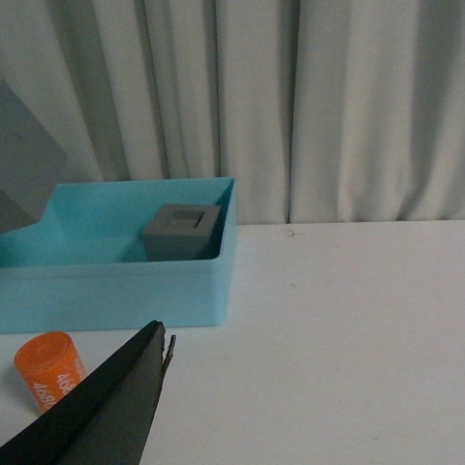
Looking through the wrist camera, the vertical separation between the gripper's forward line and the orange cylinder is 0.190 meters down.
Aligning the TCP with the orange cylinder requires a shift to the left.
To be level with the orange cylinder, the gripper must still advance 0.154 meters.
